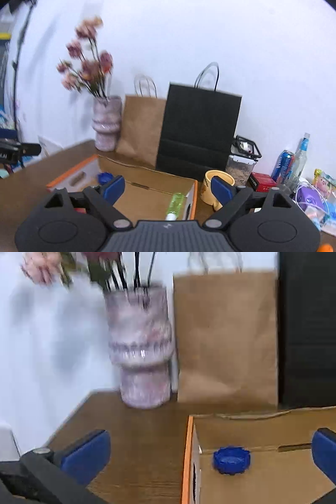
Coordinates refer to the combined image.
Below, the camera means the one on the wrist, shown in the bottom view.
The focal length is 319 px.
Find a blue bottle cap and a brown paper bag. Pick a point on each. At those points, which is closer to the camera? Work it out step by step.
Blue bottle cap: at (231, 460), depth ~ 42.5 cm
Brown paper bag: at (226, 337), depth ~ 62.2 cm
Depths: 42.5 < 62.2
Closer: blue bottle cap
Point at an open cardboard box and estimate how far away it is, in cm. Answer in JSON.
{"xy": [256, 491], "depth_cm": 39.1}
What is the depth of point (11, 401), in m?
0.796
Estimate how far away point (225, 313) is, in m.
0.616
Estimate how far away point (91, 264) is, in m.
0.541
